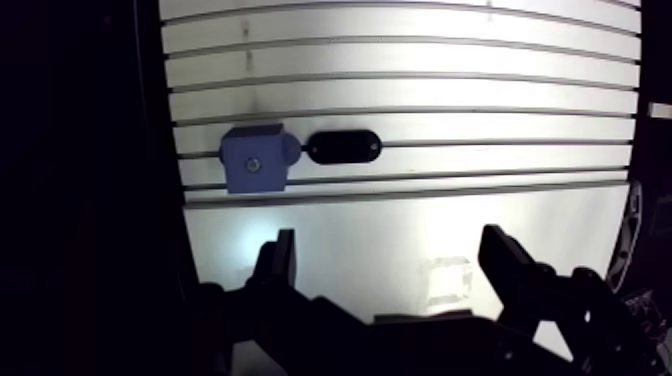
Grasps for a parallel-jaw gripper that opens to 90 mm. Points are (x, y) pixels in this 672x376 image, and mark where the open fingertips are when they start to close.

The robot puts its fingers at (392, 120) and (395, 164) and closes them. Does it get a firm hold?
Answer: No

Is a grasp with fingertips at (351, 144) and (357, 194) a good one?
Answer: No

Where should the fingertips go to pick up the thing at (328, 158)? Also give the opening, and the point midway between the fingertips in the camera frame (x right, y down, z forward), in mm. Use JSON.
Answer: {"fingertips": [[344, 125], [346, 168]], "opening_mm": 62, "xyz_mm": [34, -62, 534]}

